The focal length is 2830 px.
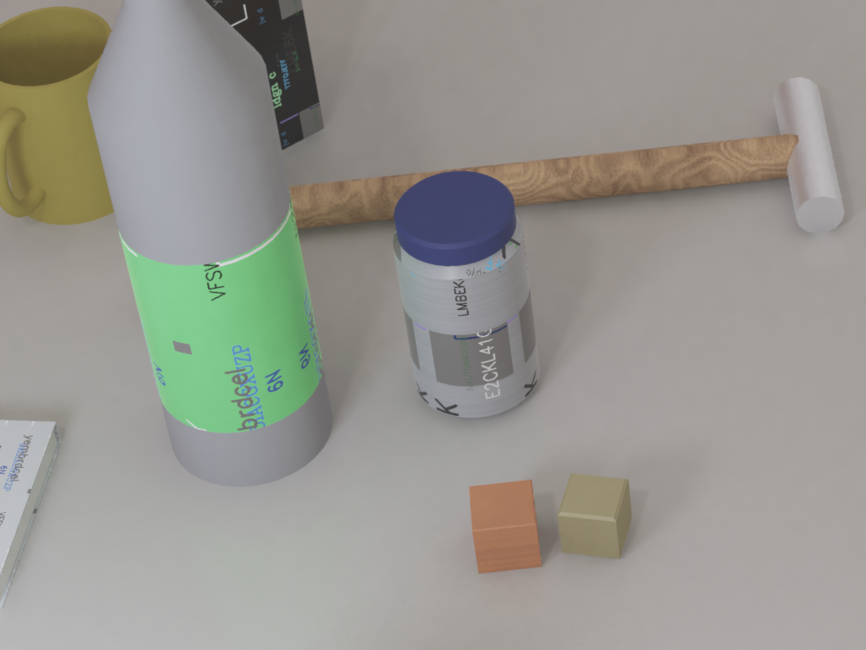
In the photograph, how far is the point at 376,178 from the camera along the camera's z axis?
1634mm

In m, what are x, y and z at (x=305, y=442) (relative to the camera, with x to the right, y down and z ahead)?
(-0.067, 0.062, 1.490)

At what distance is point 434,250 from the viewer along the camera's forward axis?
1430 mm

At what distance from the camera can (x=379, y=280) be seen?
1.603 metres

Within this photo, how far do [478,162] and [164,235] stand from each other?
0.337 metres

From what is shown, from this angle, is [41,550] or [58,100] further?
[58,100]

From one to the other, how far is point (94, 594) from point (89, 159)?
0.308 metres

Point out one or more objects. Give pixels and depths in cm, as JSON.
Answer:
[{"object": "hammer", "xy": [630, 172], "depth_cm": 161.6}, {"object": "block", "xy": [595, 516], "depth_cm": 140.6}]

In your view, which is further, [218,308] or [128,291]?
[128,291]

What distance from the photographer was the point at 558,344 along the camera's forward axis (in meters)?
1.547

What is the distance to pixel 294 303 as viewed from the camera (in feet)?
4.716

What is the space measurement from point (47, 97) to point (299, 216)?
0.159 metres

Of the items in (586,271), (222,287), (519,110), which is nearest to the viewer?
(222,287)

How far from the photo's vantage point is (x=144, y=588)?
4.742 ft

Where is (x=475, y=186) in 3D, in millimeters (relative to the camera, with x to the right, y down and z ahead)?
(22, -71, 1459)

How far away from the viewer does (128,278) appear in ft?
5.347

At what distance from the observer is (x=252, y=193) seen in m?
1.376

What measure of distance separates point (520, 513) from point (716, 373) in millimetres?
166
